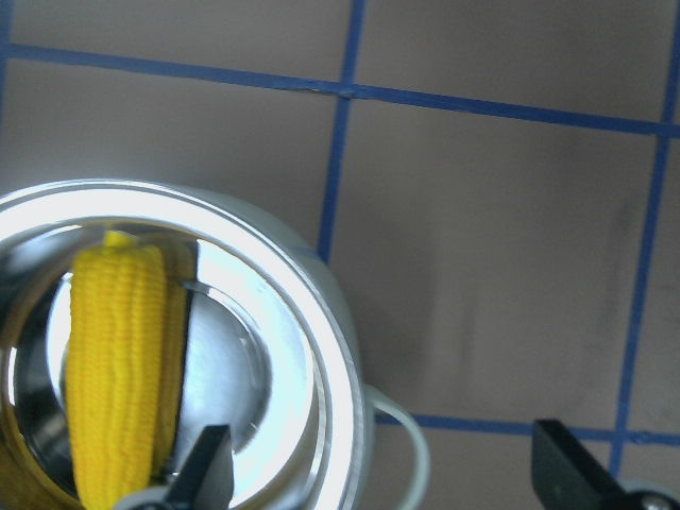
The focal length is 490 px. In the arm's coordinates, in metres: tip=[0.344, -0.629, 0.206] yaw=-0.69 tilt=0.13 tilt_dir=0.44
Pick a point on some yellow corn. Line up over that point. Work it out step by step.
Yellow corn: pixel (125, 307)
Where the gripper would land: (360, 381)
Offset right in the picture ≈ -0.123 m
Offset up in the picture ≈ 0.035 m
Picture right, in the arm's axes = (cos(yaw), sin(yaw)) = (cos(-0.69), sin(-0.69)) = (0.771, -0.637)
Picture up, in the arm's axes = (-sin(yaw), cos(yaw)) = (0.637, 0.771)
Move = offset right * picture right + offset up * picture up = -0.123 * (0.771, -0.637) + 0.035 * (0.637, 0.771) = (-0.073, 0.105) m
New position = tip + move = (0.344, -0.629) + (-0.073, 0.105) = (0.271, -0.524) m
Length of the move = sqrt((-0.073)^2 + 0.105^2) = 0.128 m
Already lined up (within 0.02 m)? 0.128 >= 0.02, so no
